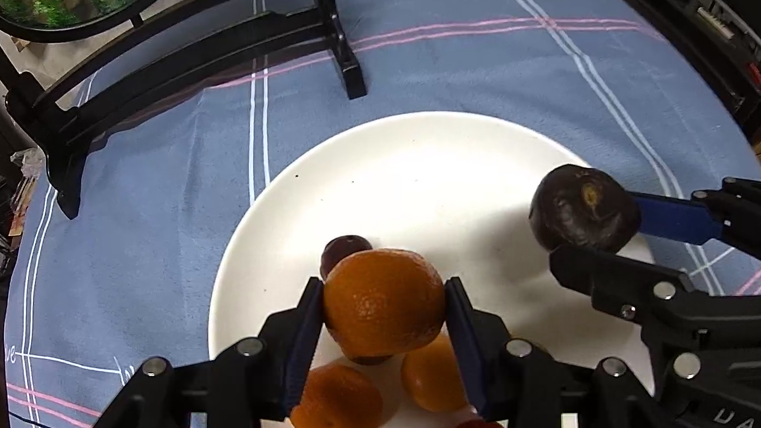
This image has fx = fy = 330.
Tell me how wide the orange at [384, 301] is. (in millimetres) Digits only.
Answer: 41
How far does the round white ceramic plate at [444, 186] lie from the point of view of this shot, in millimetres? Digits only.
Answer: 209
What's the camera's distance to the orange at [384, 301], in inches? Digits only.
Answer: 3.9
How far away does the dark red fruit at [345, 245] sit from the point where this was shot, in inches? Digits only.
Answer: 6.9
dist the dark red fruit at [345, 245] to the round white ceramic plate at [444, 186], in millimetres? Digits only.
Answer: 75
